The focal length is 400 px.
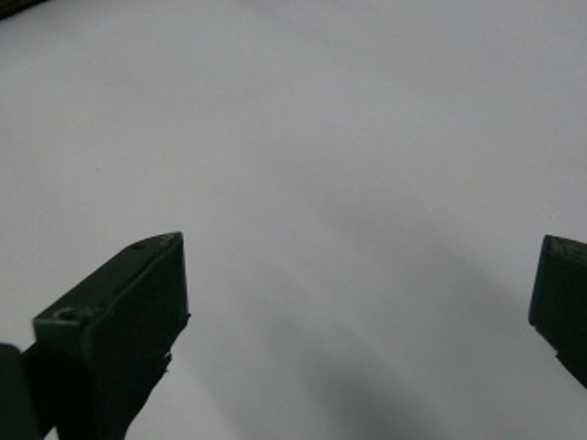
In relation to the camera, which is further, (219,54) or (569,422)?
(219,54)

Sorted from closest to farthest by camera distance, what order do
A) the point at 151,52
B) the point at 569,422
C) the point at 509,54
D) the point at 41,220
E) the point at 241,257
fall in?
the point at 569,422 → the point at 241,257 → the point at 41,220 → the point at 509,54 → the point at 151,52

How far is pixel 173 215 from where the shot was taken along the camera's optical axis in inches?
7.60

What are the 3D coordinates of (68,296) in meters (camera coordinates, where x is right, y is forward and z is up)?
(-0.036, 0.067, -0.012)

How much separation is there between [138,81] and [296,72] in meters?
0.099

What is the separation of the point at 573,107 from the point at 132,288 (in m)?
0.239

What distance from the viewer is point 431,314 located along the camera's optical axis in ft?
0.497

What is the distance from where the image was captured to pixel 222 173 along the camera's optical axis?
0.205 metres

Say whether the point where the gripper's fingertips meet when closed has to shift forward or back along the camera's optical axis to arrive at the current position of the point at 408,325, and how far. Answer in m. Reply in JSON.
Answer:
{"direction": "forward", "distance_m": 0.039}

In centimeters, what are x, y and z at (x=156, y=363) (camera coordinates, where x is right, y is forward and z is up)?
(-2.6, 7.7, -2.7)

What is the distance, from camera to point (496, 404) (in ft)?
0.430

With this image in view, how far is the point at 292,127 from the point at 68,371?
0.178 m

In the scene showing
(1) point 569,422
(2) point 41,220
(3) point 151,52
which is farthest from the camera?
(3) point 151,52

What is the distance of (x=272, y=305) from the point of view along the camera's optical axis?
162 millimetres

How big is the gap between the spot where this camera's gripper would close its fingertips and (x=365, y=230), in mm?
67

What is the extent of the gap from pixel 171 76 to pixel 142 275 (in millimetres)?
215

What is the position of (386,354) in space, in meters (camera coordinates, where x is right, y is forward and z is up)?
(0.034, 0.145, -0.050)

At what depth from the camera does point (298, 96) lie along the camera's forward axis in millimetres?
234

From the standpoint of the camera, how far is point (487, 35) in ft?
0.823

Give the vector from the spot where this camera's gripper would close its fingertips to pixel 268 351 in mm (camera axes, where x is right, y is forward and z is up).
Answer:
(-25, 40, -43)

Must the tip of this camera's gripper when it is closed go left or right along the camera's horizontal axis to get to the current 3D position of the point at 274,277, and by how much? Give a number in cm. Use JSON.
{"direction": "left", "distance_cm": 2.4}

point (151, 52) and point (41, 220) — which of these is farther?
point (151, 52)

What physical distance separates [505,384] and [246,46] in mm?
242

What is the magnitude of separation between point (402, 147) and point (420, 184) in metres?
0.026

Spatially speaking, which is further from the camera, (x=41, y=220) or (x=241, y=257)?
(x=41, y=220)

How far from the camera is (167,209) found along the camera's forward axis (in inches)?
7.67

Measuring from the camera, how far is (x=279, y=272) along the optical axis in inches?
6.69
